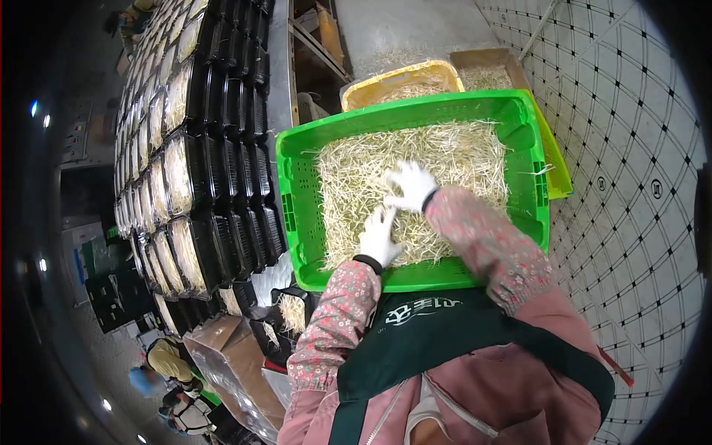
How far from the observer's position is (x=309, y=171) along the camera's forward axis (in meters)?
0.598

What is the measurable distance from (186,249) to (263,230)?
24.0 cm

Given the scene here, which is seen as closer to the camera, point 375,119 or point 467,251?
point 467,251

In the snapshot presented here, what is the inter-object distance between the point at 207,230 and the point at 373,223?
0.387 meters

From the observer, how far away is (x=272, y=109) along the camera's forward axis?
0.597 m

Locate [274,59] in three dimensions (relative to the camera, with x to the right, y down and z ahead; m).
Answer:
(-0.300, -0.531, 0.573)

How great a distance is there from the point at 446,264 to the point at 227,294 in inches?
29.15

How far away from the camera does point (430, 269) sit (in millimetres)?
532

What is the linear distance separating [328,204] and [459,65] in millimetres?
1117

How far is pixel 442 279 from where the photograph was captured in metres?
0.484

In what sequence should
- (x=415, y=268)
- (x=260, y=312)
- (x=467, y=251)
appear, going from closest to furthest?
(x=467, y=251) < (x=415, y=268) < (x=260, y=312)

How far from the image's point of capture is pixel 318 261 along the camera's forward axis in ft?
2.056

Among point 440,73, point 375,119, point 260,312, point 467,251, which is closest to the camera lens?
point 467,251

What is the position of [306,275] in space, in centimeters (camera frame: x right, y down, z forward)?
(-14.8, 14.1, 55.3)

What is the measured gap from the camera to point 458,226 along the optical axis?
37.4 centimetres

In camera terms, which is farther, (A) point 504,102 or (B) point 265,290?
(B) point 265,290

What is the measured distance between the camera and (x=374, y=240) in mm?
511

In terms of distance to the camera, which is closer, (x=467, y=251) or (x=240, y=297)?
(x=467, y=251)

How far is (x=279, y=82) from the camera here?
57.8 centimetres

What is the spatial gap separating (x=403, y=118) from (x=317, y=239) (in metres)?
0.378

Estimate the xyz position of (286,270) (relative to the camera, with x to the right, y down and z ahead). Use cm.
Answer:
(-24.4, 15.6, 67.0)

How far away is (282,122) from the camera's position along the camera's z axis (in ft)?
1.939

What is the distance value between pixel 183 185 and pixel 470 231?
553 millimetres
